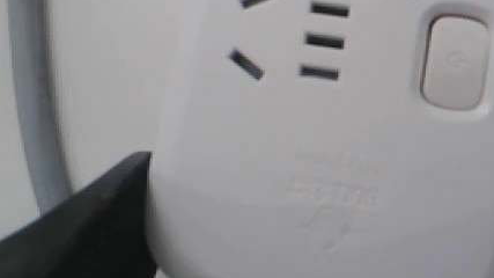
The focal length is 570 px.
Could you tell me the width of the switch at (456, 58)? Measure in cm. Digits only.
1.1
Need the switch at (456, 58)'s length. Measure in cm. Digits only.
1.7
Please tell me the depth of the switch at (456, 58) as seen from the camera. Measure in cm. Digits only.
10.4
